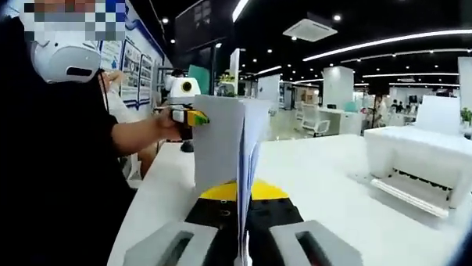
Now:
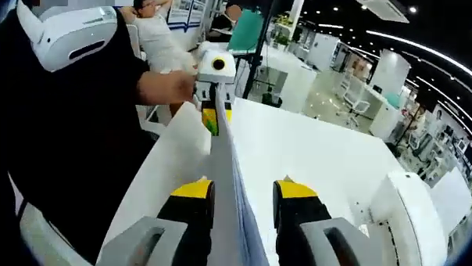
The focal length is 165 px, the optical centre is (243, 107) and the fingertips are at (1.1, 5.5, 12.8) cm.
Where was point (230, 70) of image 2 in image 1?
[197, 89]
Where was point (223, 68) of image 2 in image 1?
[191, 88]
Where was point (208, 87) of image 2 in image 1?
[181, 109]
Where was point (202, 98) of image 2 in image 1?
[178, 119]
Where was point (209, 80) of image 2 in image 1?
[181, 102]
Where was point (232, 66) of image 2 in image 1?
[198, 87]
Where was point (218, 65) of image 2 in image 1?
[186, 87]
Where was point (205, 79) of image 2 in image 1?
[178, 102]
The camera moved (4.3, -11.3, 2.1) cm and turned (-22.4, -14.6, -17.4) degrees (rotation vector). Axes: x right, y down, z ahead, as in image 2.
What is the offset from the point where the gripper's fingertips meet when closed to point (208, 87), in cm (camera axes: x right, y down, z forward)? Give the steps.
Same point in image 1: (181, 109)
Lens distortion: small
Corrected for the turn = (181, 109) rotated by (22.4, 14.6, 17.4) degrees = (234, 30)
Parallax in y = 30 - 87 = -57 px
Pixels from centre = 30 - 107 = -77 px
Depth = (focal length · move down - pixels from centre · move ahead) / parallax = (165 · (-11.3) - (-77) · 2.1) / (-57) = (-1864.5 - (-161.7)) / (-57) = -1702.8 / (-57) = 29.9 cm
Right of the camera ≈ -6.6 cm
Down from the camera ≈ -3.7 cm
From the fingertips = (right, down, depth) - fingertips = (-6.6, -3.7, 29.9) - (1.1, 5.5, 12.8) = (-7.7, -9.2, 17.1) cm
Between the fingers? no
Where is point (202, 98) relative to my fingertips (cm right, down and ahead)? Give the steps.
Same point in image 1: (178, 119)
Lens distortion: small
Corrected for the turn = (178, 119) rotated by (22.4, 14.6, 17.4) degrees = (229, 40)
Parallax in y = 40 - 98 = -58 px
Pixels from centre = 40 - 107 = -67 px
Depth = (focal length · move down - pixels from centre · move ahead) / parallax = (165 · (-11.3) - (-67) · 2.1) / (-58) = (-1864.5 - (-140.7)) / (-58) = -1723.8 / (-58) = 29.7 cm
Right of the camera ≈ -7.7 cm
Down from the camera ≈ -1.7 cm
From the fingertips = (right, down, depth) - fingertips = (-7.7, -1.7, 29.7) - (1.1, 5.5, 12.8) = (-8.8, -7.2, 16.9) cm
Between the fingers? no
